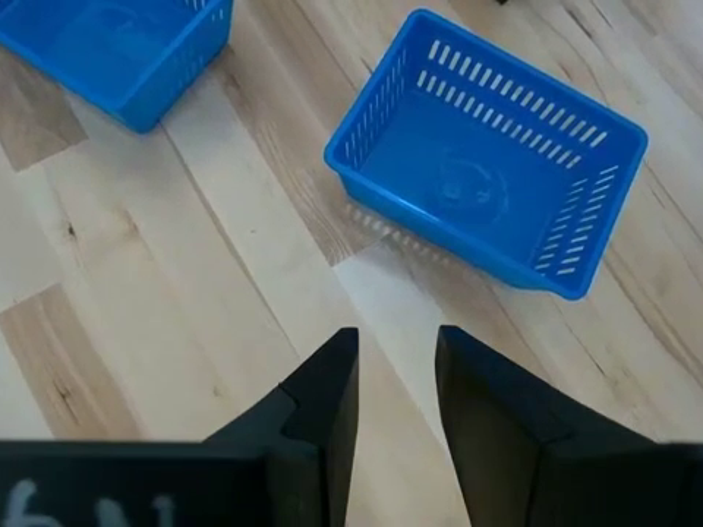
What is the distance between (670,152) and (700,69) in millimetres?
80

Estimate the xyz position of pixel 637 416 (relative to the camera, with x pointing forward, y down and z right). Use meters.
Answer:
(0.293, 0.096, 0.179)

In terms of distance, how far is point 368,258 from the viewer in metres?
0.302

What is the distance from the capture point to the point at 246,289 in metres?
0.291

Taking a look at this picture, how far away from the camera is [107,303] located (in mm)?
282

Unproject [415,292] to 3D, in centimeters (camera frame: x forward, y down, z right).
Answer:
(30.0, 1.8, 4.0)

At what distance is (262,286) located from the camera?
29.2 cm

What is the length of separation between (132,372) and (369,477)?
15.0 centimetres

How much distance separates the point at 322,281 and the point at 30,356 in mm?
174

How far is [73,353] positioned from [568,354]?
0.300 m

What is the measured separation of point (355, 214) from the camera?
30.8 centimetres

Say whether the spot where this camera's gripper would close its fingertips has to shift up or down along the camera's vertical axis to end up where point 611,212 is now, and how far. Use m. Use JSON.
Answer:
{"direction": "up", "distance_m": 0.047}

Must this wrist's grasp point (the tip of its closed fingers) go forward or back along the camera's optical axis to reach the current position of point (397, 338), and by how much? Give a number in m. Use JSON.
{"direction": "forward", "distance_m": 0.183}

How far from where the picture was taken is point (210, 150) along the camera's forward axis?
12.19 inches

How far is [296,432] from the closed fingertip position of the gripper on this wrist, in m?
0.052

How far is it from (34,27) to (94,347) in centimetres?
22.2

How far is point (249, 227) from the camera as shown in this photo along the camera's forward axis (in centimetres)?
30.0

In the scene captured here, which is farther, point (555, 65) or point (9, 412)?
point (555, 65)

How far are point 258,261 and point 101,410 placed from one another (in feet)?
0.402

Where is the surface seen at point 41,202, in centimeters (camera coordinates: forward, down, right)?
(29.2, -3.8, -19.1)

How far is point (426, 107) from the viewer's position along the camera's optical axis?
1.076 feet

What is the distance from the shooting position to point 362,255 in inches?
11.90

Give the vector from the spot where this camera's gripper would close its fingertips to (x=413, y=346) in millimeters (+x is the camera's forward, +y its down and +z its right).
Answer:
(183, 32, 27)
